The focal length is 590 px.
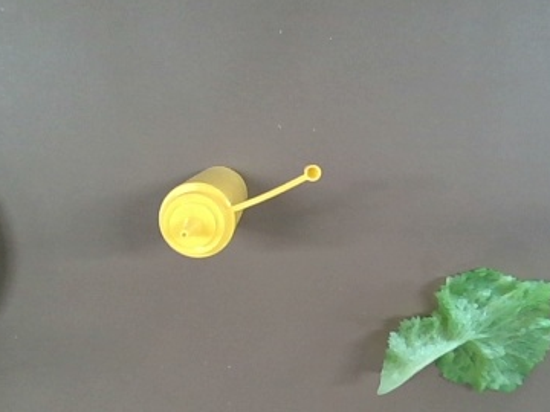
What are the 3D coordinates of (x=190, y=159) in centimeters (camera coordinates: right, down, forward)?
(-7.1, -3.8, 49.8)

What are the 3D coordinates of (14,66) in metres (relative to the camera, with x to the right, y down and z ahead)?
(-0.212, -0.113, 0.488)

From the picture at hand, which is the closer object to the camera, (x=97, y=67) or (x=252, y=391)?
(x=97, y=67)

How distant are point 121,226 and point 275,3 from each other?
221 millimetres

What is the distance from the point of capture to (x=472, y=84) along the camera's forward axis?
1.610 feet

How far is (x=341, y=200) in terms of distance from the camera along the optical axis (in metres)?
0.504

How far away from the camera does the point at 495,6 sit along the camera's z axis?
0.482m

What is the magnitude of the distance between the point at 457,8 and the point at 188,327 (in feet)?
1.131

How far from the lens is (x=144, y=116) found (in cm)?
49.4

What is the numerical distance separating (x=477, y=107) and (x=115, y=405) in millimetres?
412

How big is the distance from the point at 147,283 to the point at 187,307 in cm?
4.1

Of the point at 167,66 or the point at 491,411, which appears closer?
the point at 167,66

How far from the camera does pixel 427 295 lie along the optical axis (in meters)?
0.516

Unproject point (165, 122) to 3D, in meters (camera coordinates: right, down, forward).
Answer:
(-0.090, -0.068, 0.494)

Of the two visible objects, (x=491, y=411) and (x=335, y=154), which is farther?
(x=491, y=411)

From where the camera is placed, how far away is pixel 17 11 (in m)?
0.482

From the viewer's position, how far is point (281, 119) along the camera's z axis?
19.45 inches

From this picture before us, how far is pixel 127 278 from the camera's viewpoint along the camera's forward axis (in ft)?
1.684

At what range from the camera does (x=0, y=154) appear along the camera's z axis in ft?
1.633

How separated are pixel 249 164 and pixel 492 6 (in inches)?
8.94

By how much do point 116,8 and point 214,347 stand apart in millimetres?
294
